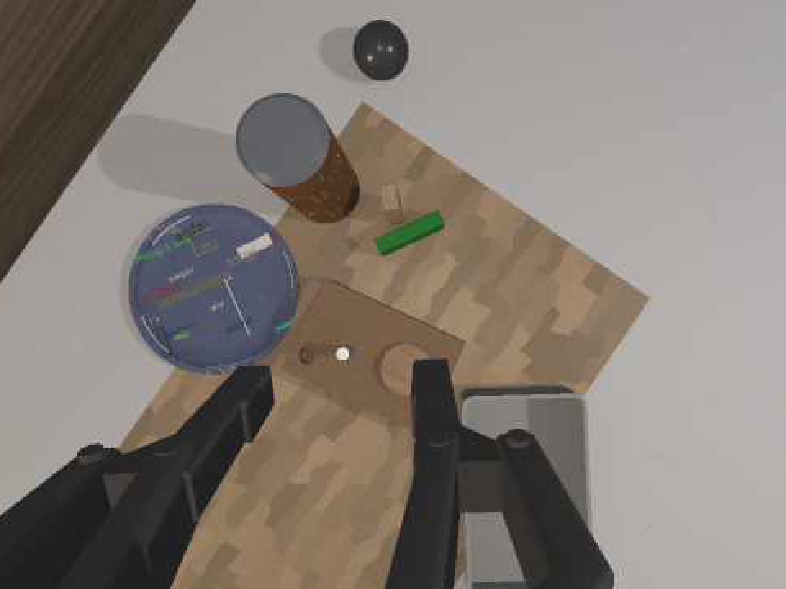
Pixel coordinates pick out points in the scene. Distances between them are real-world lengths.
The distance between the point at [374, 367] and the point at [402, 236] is 0.099 metres.
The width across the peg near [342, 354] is 0.009 metres.
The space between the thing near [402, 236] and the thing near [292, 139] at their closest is 0.031 metres.
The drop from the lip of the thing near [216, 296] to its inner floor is 0.008 metres.
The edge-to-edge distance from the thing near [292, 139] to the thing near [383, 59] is 0.065 metres.
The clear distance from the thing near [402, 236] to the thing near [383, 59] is 0.109 metres.
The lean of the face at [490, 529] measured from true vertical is 90 deg.
